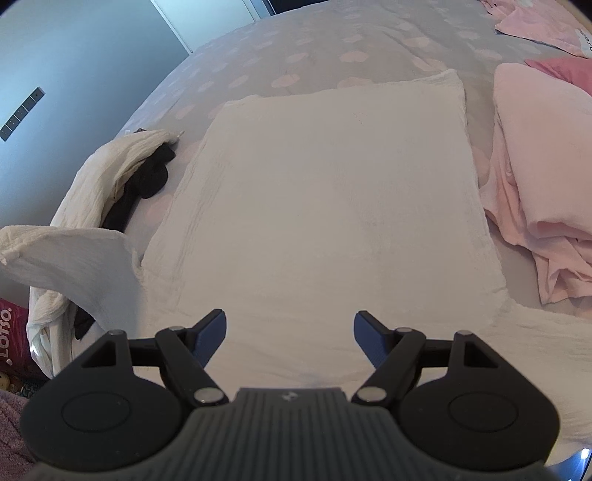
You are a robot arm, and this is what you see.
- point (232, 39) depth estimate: 1092 millimeters.
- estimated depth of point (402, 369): 67 millimeters.
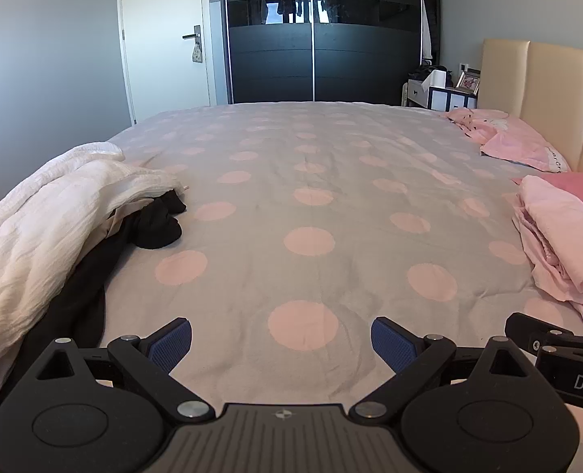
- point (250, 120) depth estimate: 1128 millimeters.
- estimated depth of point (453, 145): 910 millimeters.
